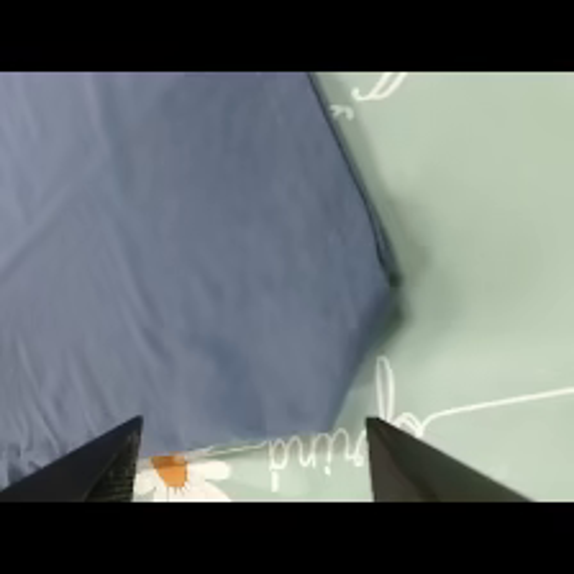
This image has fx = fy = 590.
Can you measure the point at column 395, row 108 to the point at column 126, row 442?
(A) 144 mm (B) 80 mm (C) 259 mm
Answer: (A) 144 mm
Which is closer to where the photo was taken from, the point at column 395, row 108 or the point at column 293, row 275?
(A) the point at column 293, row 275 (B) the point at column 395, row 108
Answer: (B) the point at column 395, row 108
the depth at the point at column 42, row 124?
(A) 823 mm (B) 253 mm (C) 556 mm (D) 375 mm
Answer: (D) 375 mm
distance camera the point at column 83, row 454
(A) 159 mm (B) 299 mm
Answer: (A) 159 mm
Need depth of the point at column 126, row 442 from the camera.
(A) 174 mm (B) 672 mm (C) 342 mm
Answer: (A) 174 mm
